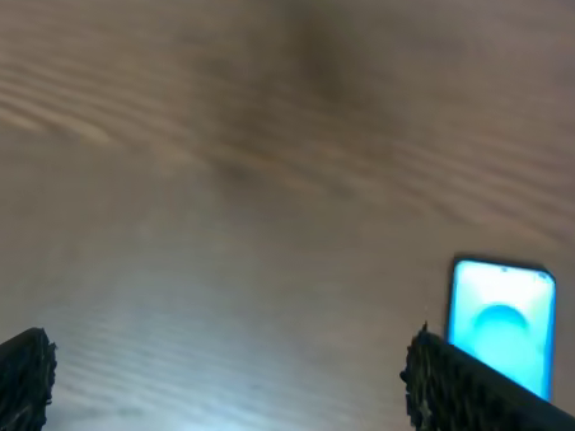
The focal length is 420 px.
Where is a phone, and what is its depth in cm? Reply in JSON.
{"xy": [500, 328], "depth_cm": 29.3}
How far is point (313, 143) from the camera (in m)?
0.31
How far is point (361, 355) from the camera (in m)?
0.30
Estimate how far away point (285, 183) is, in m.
0.31
